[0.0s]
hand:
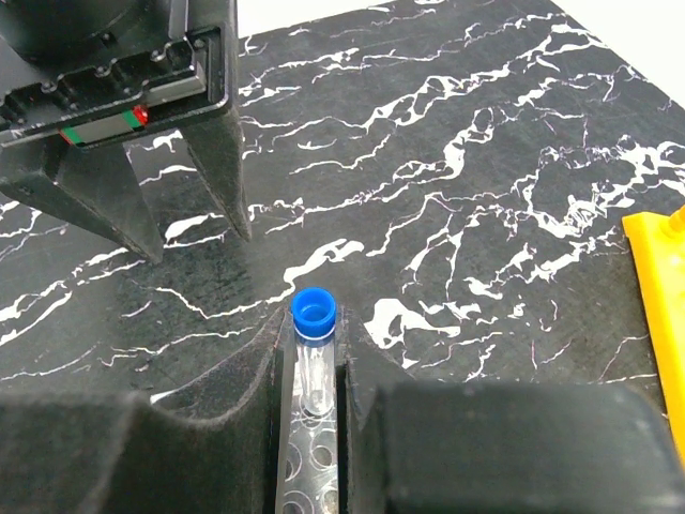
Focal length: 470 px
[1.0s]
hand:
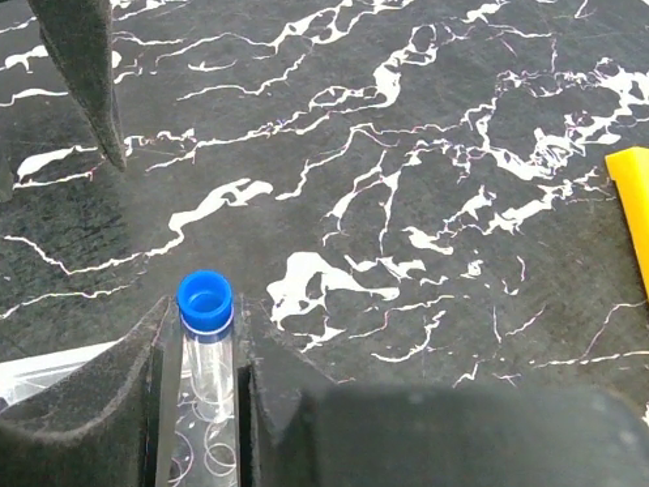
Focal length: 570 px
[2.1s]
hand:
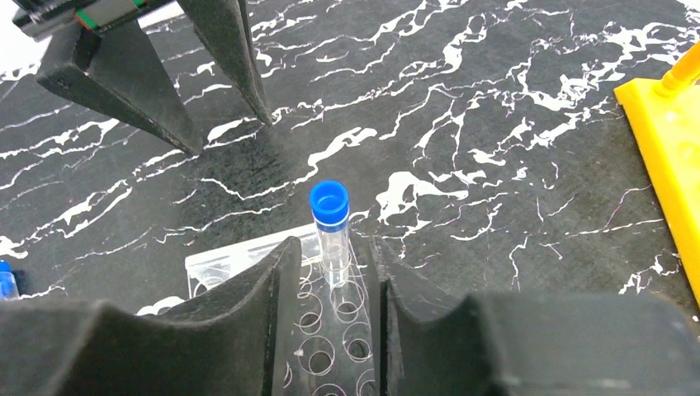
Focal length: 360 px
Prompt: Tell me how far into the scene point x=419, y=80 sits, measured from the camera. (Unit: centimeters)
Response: ~27.3cm

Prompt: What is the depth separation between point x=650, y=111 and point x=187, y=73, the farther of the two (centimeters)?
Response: ~3.8cm

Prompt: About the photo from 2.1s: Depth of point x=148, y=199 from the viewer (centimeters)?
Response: ~21.8cm

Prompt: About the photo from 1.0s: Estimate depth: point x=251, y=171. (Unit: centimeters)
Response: ~26.6cm

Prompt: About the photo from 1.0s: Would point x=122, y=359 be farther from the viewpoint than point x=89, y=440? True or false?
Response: True

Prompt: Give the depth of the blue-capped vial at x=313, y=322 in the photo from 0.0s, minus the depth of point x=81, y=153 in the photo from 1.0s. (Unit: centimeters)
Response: -11.6cm

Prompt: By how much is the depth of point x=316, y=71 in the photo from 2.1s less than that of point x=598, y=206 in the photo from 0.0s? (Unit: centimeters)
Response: 4.8cm

